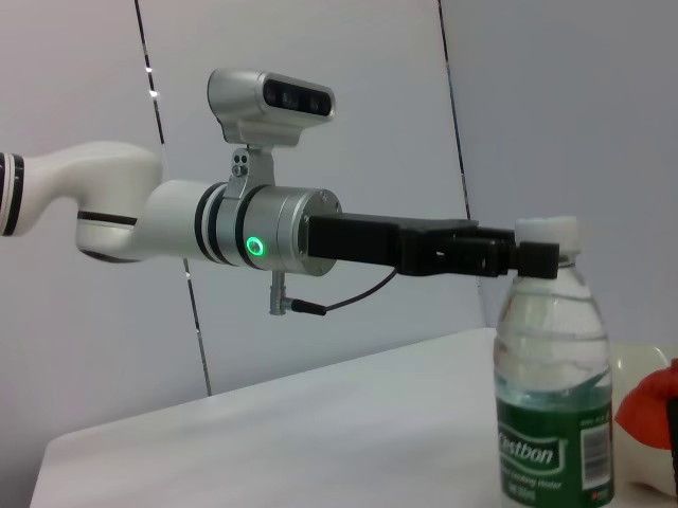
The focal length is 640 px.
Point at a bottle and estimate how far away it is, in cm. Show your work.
Location: (552, 346)
Edges: (495, 366), (608, 360)
Size in pixels = √((608 − 495)² + (366 − 360)²) = 113 px
True size ≈ 5.8 cm
Distance = focal length × true size / size in pixels = 640 × 5.8 / 113 = 32.8 cm
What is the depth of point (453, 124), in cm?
92.7
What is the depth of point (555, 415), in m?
0.334
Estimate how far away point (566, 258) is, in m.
0.342
